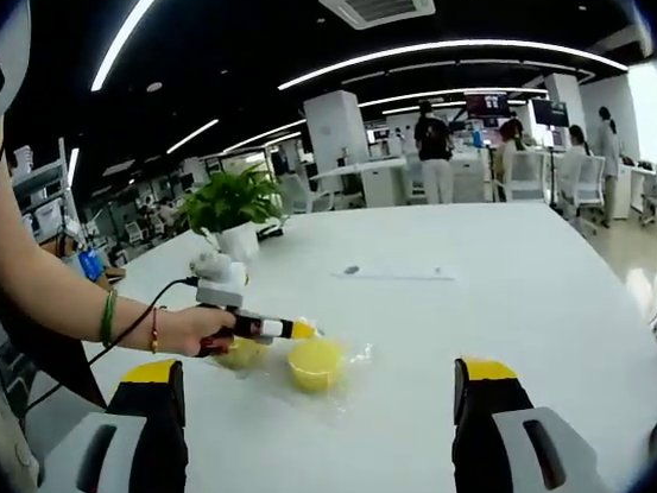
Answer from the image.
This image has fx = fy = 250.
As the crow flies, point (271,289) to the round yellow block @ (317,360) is 332 mm.
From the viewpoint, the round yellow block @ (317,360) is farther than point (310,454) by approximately 105 mm.
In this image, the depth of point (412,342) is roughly 351 mm.
